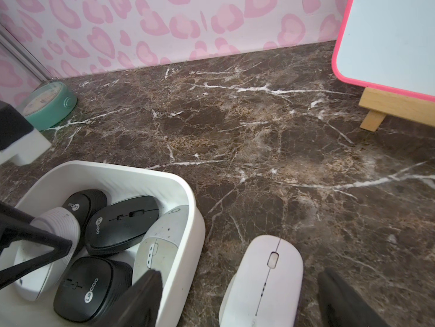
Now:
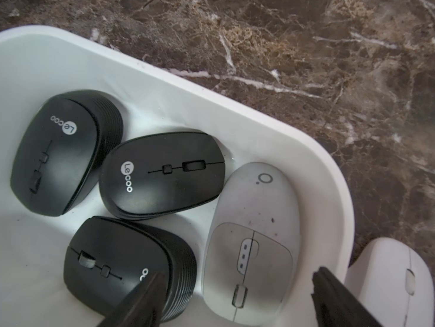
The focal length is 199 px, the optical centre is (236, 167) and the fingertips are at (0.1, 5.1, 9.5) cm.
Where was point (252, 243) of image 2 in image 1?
[155, 245]
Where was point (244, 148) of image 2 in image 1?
[169, 198]
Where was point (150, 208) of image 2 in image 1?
[108, 242]
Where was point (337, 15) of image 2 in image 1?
[231, 117]
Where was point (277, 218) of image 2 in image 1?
[171, 227]
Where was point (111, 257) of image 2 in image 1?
[79, 276]
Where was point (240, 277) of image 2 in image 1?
[148, 270]
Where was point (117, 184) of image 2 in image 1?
[92, 231]
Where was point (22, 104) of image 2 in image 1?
[57, 200]
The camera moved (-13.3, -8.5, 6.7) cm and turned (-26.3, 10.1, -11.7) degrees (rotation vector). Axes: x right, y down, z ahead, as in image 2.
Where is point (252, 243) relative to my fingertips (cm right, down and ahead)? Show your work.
In image 1: (155, 245)
Lens distortion: small
Corrected for the turn = (155, 245) rotated by (26.3, -10.1, 11.7) degrees = (110, 131)
Shift in x = 110 - 252 = -142 px
Pixels from centre = 110 - 236 = -126 px
Depth = (focal length * move right - pixels from centre * move ahead) / shift = (199 * (-13.3) - (-126) * 6.7) / (-142) = (-2646.7 - (-844.2)) / (-142) = -1802.5 / (-142) = 12.7 cm
Right of the camera: about 1.1 cm
Down from the camera: about 4.5 cm
From the fingertips = (right, down, depth) - fingertips = (1.1, 4.5, 12.7) - (0.1, 5.1, 9.5) = (1.0, -0.6, 3.2) cm
Between the fingers? no
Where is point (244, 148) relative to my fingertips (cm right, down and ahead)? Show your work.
In image 1: (169, 198)
Lens distortion: small
Corrected for the turn = (169, 198) rotated by (26.3, -10.1, 11.7) degrees = (126, 83)
Shift in x = 126 - 244 = -118 px
Pixels from centre = 126 - 236 = -110 px
Depth = (focal length * move right - pixels from centre * move ahead) / shift = (199 * (-13.3) - (-110) * 6.7) / (-118) = (-2646.7 - (-737)) / (-118) = -1909.7 / (-118) = 16.2 cm
Right of the camera: about 0.7 cm
Down from the camera: about -1.4 cm
From the fingertips = (right, down, depth) - fingertips = (0.7, -1.4, 16.2) - (0.1, 5.1, 9.5) = (0.6, -6.5, 6.7) cm
Between the fingers? no
